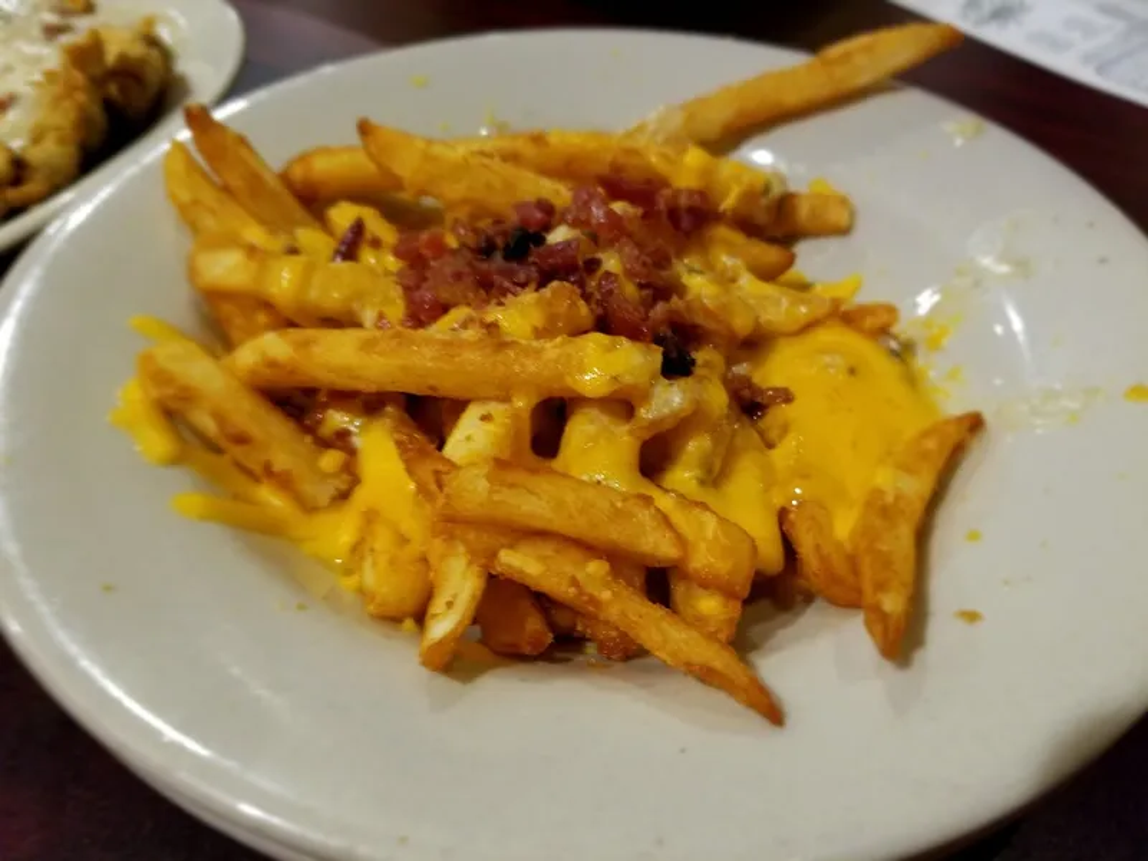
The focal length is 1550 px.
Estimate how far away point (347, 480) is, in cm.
32.7
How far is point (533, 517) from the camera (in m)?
0.285
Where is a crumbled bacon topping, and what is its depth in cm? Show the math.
Pixel: (567, 260)
Endpoints: (403, 266), (713, 217)
Apparent span = √((713 - 403)² + (266 - 217)²) = 314 px
Actual span ≈ 6.8 cm
Depth = focal length × actual span / apparent span = 1550 × 6.8 / 314 = 33.6 cm
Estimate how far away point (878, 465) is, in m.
0.322
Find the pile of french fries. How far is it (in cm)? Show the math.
Pixel: (514, 383)
Endpoints: (141, 326), (952, 455)
Apparent span = √((952 - 141)² + (455 - 326)²) = 821 px
Actual span ≈ 16.8 cm
Depth = focal length × actual span / apparent span = 1550 × 16.8 / 821 = 31.7 cm
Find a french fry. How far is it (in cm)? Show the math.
Pixel: (449, 363)
Endpoints: (230, 359), (660, 368)
Apparent span = √((660 - 230)² + (368 - 359)²) = 430 px
Actual span ≈ 8.5 cm
Depth = focal length × actual span / apparent span = 1550 × 8.5 / 430 = 30.6 cm
